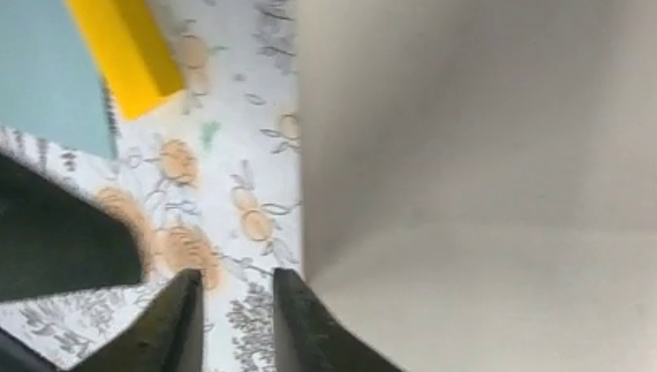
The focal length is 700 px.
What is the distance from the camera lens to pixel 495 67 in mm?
166

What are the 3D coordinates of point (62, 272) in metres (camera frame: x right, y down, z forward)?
(-0.055, 0.018, 0.139)

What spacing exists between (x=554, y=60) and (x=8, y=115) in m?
0.248

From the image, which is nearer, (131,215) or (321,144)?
(321,144)

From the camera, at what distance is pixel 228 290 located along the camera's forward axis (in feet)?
0.843

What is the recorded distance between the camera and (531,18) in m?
0.157

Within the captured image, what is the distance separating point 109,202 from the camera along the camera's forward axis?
0.285 m

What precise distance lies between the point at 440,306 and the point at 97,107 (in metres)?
0.151

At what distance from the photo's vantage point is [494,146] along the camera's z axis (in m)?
0.173

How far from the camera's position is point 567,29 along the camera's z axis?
0.154 meters

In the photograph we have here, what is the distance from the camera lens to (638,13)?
0.145 m

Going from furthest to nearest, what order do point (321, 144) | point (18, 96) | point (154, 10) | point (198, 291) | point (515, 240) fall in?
1. point (18, 96)
2. point (154, 10)
3. point (321, 144)
4. point (515, 240)
5. point (198, 291)

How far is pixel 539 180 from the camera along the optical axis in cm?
17.0

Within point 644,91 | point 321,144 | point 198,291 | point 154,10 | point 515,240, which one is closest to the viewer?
point 198,291

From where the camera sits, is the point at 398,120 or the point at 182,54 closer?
the point at 398,120

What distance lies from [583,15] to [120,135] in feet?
0.570

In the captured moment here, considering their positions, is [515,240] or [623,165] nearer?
[623,165]

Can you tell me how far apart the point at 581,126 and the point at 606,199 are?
0.017 m

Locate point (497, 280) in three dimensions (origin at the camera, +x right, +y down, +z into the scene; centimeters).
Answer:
(4.3, 2.5, 18.7)

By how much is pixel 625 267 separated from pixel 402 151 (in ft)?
0.195

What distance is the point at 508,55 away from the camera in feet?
0.534

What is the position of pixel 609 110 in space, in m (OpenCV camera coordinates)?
(0.058, -0.016, 0.155)

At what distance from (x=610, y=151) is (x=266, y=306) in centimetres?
13.2
